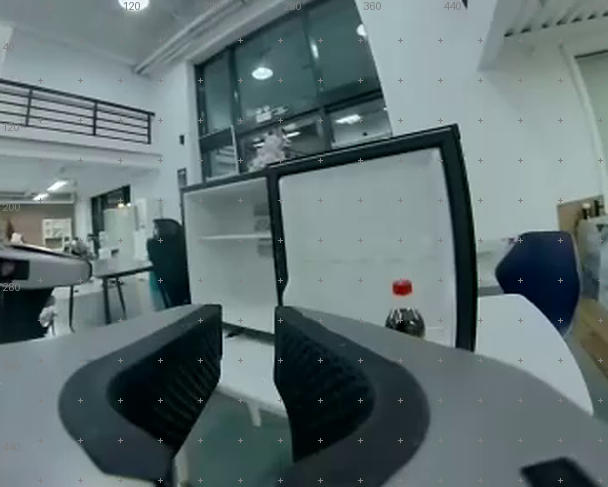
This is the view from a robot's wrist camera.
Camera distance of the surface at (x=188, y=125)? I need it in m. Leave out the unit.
4.36
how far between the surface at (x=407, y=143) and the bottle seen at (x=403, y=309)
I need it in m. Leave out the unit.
0.29
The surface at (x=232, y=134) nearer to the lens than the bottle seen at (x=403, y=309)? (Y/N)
N.
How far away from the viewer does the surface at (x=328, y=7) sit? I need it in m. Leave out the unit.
3.19
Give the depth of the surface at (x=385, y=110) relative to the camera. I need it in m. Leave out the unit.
3.29
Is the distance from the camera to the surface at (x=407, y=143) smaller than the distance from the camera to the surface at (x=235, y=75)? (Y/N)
Y.
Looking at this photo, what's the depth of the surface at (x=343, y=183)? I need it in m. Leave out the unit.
0.54
